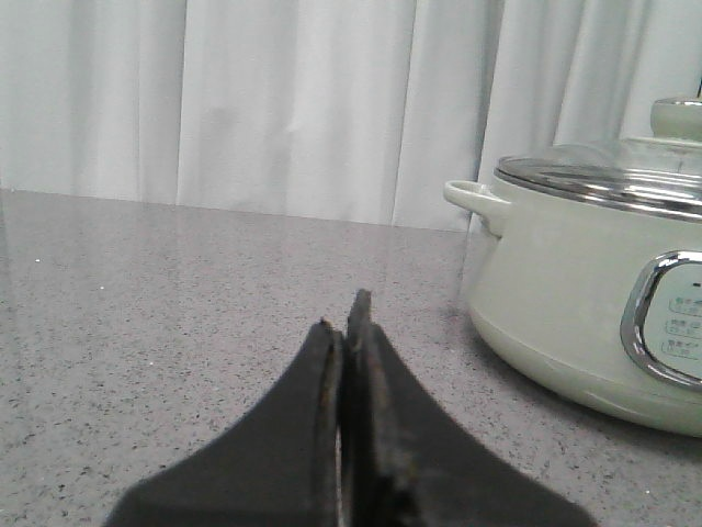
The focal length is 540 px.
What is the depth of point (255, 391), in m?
0.324
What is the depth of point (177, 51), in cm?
71.4
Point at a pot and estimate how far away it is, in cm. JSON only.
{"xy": [584, 293], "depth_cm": 30.6}
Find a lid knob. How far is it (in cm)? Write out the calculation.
Location: (676, 115)
Edges: (676, 97), (676, 137)
Size in the image = 137 - 97 = 40 px
True size ≈ 2.6 cm
Depth = focal length × true size / size in the image = 540 × 2.6 / 40 = 35.1 cm
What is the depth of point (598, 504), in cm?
25.6
